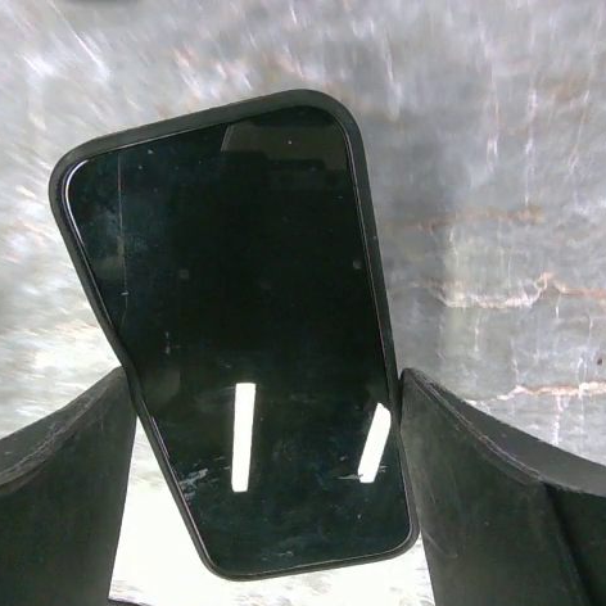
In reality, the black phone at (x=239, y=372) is 7 centimetres wide.
